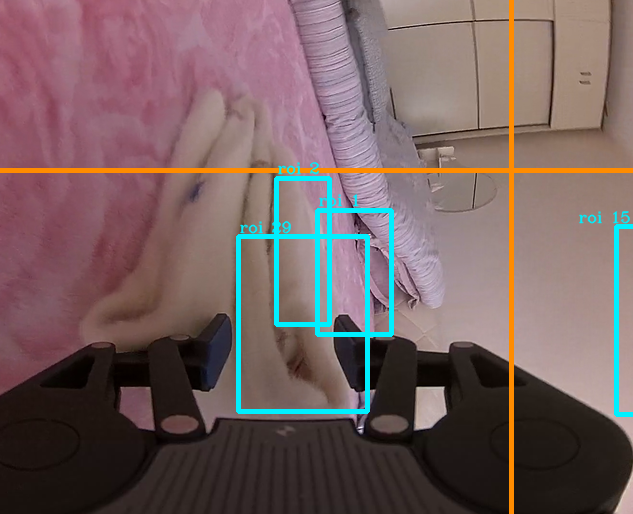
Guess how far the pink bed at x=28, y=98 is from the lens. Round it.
About 4 in.
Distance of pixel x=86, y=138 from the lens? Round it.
About 5 in.
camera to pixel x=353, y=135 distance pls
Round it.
About 33 in.
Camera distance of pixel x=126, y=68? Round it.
About 6 in.
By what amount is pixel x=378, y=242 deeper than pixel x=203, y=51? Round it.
About 34 in.
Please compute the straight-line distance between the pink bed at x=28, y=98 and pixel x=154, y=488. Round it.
About 6 in.
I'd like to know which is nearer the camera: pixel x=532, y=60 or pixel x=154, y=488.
Pixel x=154, y=488.
